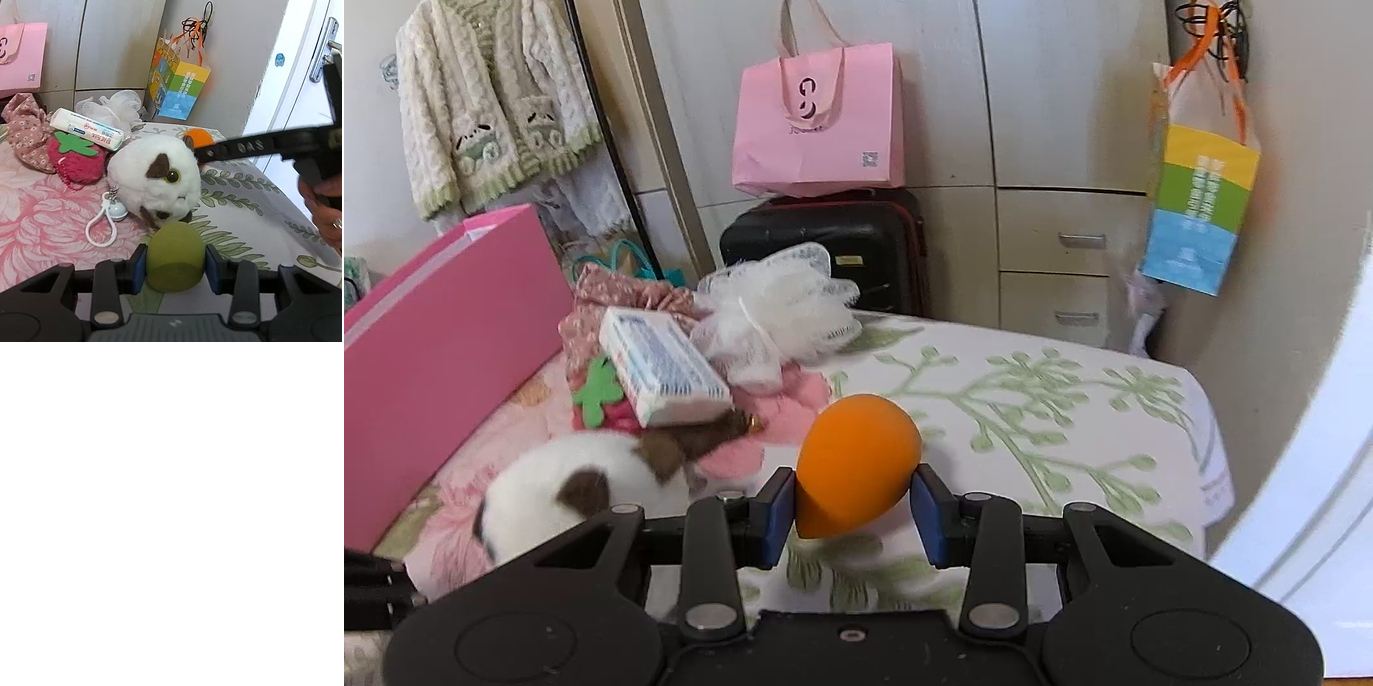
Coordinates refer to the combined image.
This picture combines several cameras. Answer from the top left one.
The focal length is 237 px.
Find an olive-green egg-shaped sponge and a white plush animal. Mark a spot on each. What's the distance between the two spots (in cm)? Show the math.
Olive-green egg-shaped sponge: at (175, 252), depth: about 13.2 cm
White plush animal: at (154, 180), depth: about 16.5 cm
Difference in the image plane: about 4.6 cm
Depth difference = 16.5 - 13.2 = 3.3 cm
Straight-line distance = sqrt(difference in the image plane^2 + depth difference^2) = sqrt(4.6^2 + 3.3^2) = 5.7 cm
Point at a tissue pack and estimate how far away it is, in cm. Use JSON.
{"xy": [88, 129], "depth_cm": 22.2}
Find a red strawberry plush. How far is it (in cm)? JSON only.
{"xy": [75, 161], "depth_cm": 20.5}
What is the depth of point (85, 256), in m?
0.164
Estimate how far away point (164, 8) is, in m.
0.839
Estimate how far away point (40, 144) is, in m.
0.215
